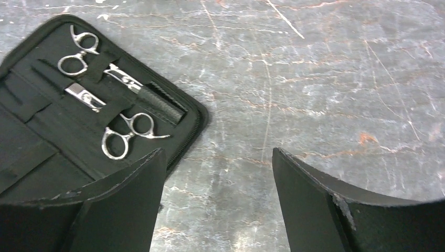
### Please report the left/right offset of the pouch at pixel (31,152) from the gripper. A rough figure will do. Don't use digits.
Eighteen centimetres to the left

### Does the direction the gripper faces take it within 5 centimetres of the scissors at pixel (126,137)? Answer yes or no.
No

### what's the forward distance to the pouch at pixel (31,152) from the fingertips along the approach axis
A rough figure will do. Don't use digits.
Four centimetres

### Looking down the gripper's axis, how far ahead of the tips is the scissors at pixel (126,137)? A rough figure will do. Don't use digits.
Five centimetres

